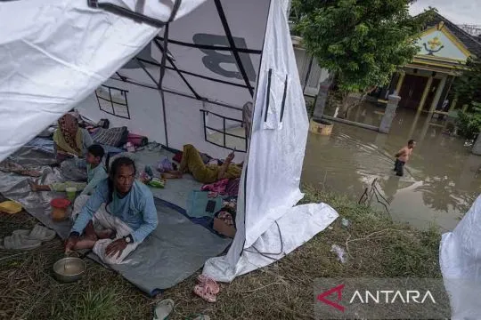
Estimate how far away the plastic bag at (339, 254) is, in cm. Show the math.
Edges: (332, 244), (346, 261)
Actual span ≈ 25.5 cm
Span in the image = sqrt((346 - 332)^2 + (261 - 244)^2) = 22 px
Focal length ≈ 290 px
Distance from the camera = focal length * actual span / span in the image = 290 * 25.5 / 22 = 336.1 cm
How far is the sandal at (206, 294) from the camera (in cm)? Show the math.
Edges: (194, 286), (216, 300)
Actual span ≈ 22.6 cm
Span in the image = sqrt((216 - 194)^2 + (300 - 286)^2) = 26 px
Distance from the camera = focal length * actual span / span in the image = 290 * 22.6 / 26 = 252.1 cm
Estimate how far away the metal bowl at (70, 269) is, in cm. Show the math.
Edges: (52, 269), (85, 269)
Actual span ≈ 27.7 cm
Span in the image = 85 - 52 = 33 px
Distance from the camera = focal length * actual span / span in the image = 290 * 27.7 / 33 = 243.4 cm
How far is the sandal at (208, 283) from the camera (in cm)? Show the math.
Edges: (197, 277), (219, 290)
Actual span ≈ 22.8 cm
Span in the image = sqrt((219 - 197)^2 + (290 - 277)^2) = 26 px
Distance from the camera = focal length * actual span / span in the image = 290 * 22.8 / 26 = 254.3 cm
